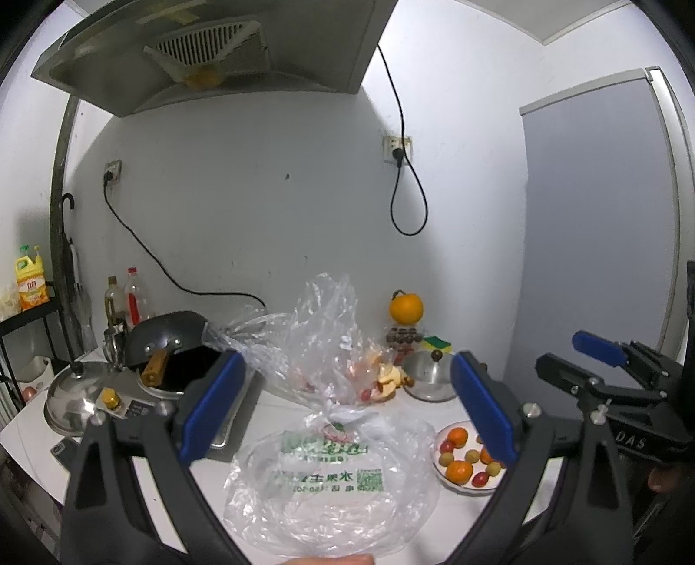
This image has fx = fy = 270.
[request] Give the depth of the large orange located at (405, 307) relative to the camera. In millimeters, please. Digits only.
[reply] 710
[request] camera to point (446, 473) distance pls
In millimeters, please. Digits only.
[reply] 314
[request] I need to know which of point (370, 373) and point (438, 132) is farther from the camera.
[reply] point (438, 132)
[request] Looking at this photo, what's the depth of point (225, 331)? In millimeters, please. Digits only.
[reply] 589
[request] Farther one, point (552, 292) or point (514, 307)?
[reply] point (514, 307)
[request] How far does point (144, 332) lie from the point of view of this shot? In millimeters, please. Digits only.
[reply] 490
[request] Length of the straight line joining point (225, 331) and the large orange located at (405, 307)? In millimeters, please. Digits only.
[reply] 473
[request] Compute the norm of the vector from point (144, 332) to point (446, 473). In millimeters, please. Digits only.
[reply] 682
